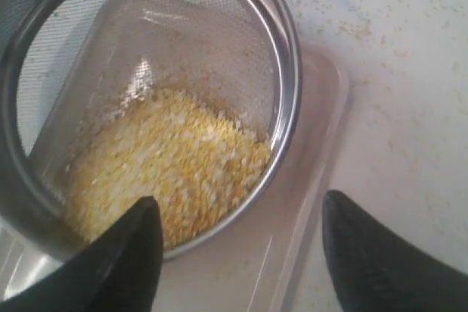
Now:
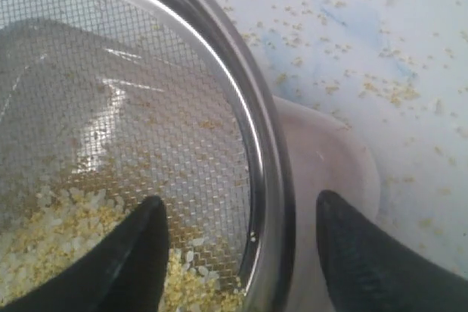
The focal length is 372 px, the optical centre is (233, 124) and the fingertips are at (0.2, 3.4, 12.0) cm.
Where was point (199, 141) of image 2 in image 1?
[240, 63]
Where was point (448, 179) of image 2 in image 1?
[389, 81]
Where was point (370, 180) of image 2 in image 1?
[343, 82]
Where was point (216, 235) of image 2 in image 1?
[251, 116]
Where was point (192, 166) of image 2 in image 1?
[236, 78]
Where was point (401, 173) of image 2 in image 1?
[362, 78]
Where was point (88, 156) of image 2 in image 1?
[171, 74]
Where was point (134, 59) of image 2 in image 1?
[198, 13]
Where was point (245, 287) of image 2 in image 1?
[271, 138]
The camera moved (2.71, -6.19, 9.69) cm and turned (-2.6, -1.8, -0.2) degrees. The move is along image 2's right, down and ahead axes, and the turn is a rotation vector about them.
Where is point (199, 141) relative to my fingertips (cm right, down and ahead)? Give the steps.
Same point in image 1: (240, 63)
Lens distortion: small
Corrected for the turn = (240, 63) rotated by (2.6, 1.8, 0.2) degrees = (252, 45)
Shift in y = 45 - 141 = -96 px
Pixels from centre = 45 - 124 = -79 px
Depth = (focal length · move down - pixels from centre · move ahead) / shift = (372 · (-6.19) - (-79) · 9.69) / (-96) = (-2302.68 - (-765.51)) / (-96) = -1537.17 / (-96) = 16.0 cm
Right of the camera = (x - centre x) · depth / focal length = (199 - 233) · 16.0 / 372 = -1.5 cm
Down from the camera = (y - centre y) · depth / focal length = (141 - 124) · 16.0 / 372 = 0.7 cm
Offset = (right, down, depth) - fingertips = (-1.5, 0.7, 16.0) - (0.2, 3.4, 12.0) = (-1.7, -2.7, 4.0) cm
Is that point where the fingertips would close? no
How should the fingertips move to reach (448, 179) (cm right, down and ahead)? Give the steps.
Same point in image 1: (389, 81)
Lens distortion: small
Corrected for the turn = (389, 81) rotated by (2.6, 1.8, 0.2) degrees = (404, 64)
Shift in y = 64 - 179 = -115 px
Pixels from centre = 64 - 124 = -60 px
Depth = (focal length · move down - pixels from centre · move ahead) / shift = (372 · (-6.19) - (-60) · 9.69) / (-115) = (-2302.68 - (-581.4)) / (-115) = -1721.28 / (-115) = 15.0 cm
Right of the camera = (x - centre x) · depth / focal length = (448 - 233) · 15.0 / 372 = 8.7 cm
Down from the camera = (y - centre y) · depth / focal length = (179 - 124) · 15.0 / 372 = 2.2 cm
Offset = (right, down, depth) - fingertips = (8.7, 2.2, 15.0) - (0.2, 3.4, 12.0) = (8.5, -1.2, 3.0) cm
Is that point where the fingertips would close? no
